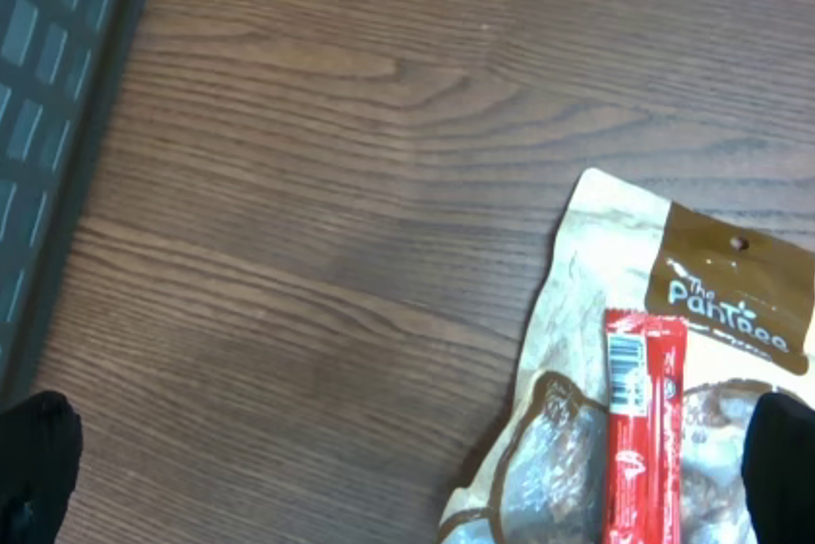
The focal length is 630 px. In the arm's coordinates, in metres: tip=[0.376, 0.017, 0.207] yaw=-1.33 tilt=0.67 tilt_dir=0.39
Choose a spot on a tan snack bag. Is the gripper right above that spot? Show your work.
Tan snack bag: pixel (798, 328)
Spot straight below the gripper: (454, 369)
Error right in the picture: about 0.150 m
Error up in the picture: about 0.020 m
Picture right, in the arm's axes = (cos(yaw), sin(yaw)) = (cos(-1.33), sin(-1.33)) = (0.238, -0.971)
Picture up, in the arm's axes = (-sin(yaw), cos(yaw)) = (0.971, 0.238)
Move = error right * picture right + error up * picture up = 0.150 * (0.238, -0.971) + 0.020 * (0.971, 0.238) = (0.055, -0.141) m
Goal = tip + move = (0.376, 0.017) + (0.055, -0.141) = (0.431, -0.124) m
Distance to move = sqrt(0.055^2 + (-0.141)^2) = 0.151 m
Lined up (within 0.02 m)? 0.151 >= 0.02, so no
